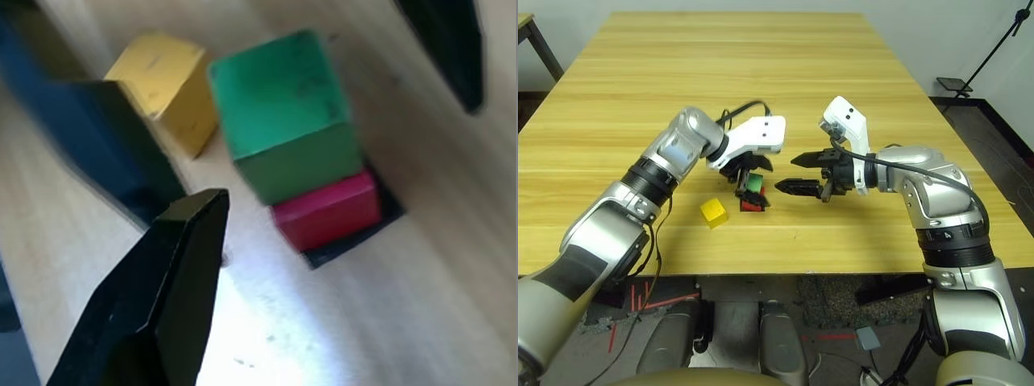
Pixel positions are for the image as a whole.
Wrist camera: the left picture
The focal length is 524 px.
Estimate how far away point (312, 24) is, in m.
0.284
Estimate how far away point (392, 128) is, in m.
0.251
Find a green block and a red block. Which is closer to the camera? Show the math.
Green block: pixel (283, 122), depth ≈ 16.7 cm
Red block: pixel (328, 208), depth ≈ 19.7 cm
Compare the depths: 16.7 < 19.7
Closer to the camera: green block
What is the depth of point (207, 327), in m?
0.110
